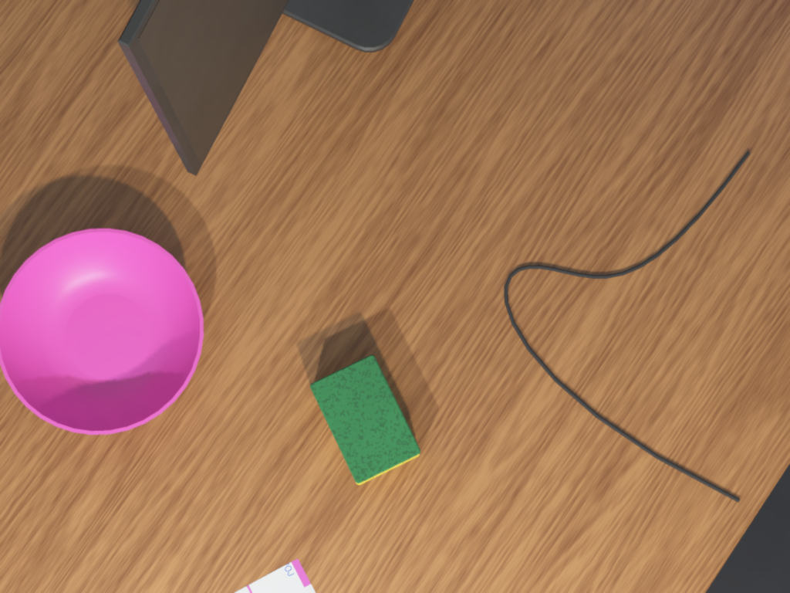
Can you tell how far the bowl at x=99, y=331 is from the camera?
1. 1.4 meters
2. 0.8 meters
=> 1. 1.4 meters
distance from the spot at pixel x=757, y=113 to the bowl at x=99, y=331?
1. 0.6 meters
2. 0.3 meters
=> 1. 0.6 meters
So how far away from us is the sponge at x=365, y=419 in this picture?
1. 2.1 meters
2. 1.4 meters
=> 2. 1.4 meters
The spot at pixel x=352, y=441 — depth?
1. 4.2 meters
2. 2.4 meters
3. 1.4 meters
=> 3. 1.4 meters
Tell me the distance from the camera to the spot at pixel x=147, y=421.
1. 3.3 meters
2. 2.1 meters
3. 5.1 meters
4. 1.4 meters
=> 4. 1.4 meters
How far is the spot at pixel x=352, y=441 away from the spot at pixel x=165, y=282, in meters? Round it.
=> 0.2 meters
